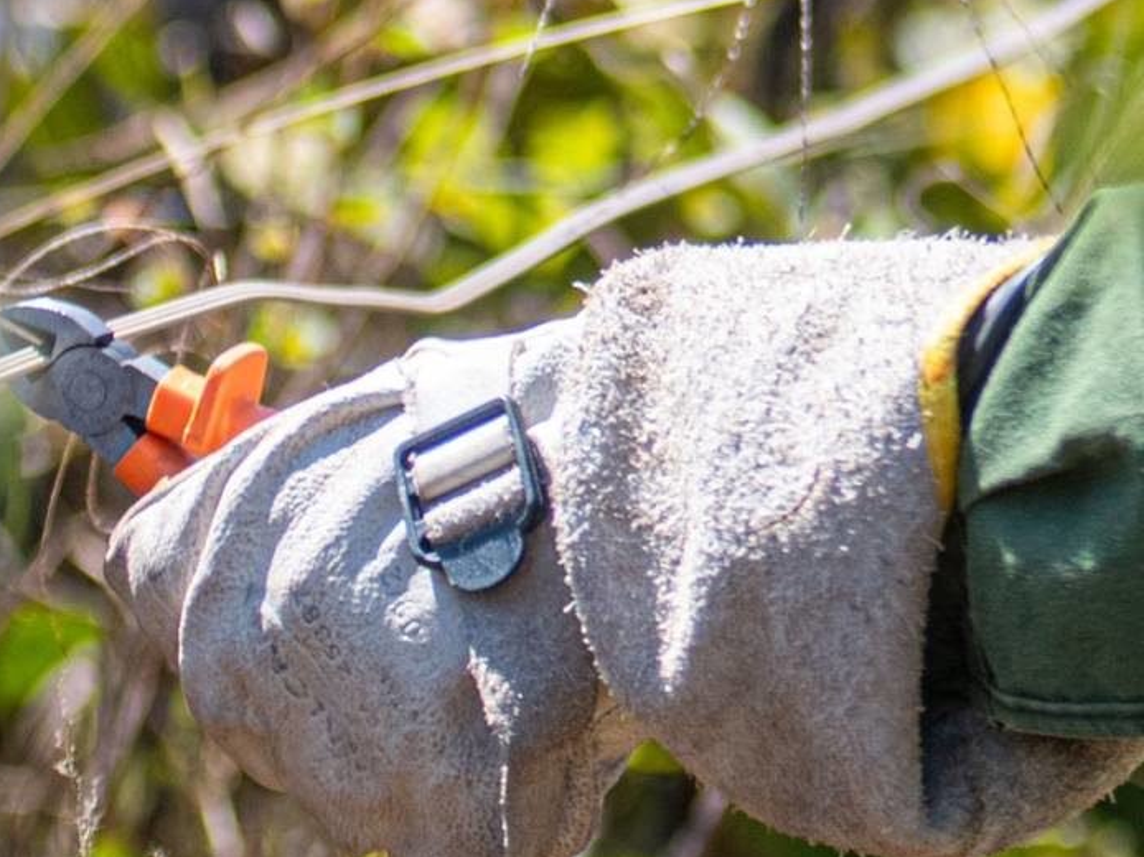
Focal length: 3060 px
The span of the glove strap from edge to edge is 2.8 centimetres.
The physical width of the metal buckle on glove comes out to 2.9 centimetres.
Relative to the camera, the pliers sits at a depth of 68.5 centimetres.
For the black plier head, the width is 2.5 centimetres.
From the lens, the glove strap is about 60.6 centimetres away.
